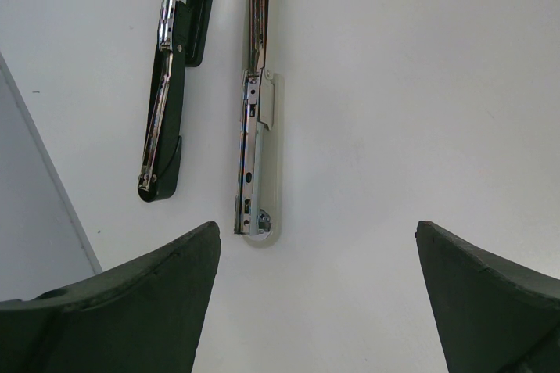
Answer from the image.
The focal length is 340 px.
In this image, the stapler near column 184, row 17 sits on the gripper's left.
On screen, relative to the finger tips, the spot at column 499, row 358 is lower.
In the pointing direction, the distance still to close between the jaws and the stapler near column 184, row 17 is 0.232 m.
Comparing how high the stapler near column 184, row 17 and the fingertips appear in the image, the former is higher.
